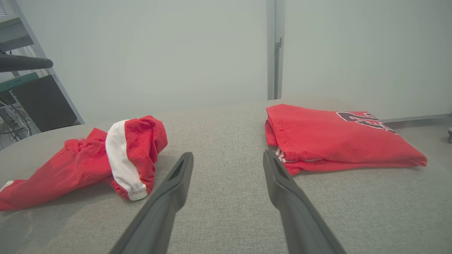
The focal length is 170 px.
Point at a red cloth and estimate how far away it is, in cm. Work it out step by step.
Position in the image: (327, 140)
Endpoints: (267, 140), (395, 132)
Size in pixels = sqrt((395 - 267)^2 + (140 - 132)^2) = 128 px
Physical size: about 19.9 cm
Distance = focal length * physical size / size in pixels = 170 * 19.9 / 128 = 26.4 cm
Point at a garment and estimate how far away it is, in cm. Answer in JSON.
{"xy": [112, 158], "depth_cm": 22.2}
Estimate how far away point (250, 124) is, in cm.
38.8
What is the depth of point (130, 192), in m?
0.235
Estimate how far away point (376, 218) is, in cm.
19.3
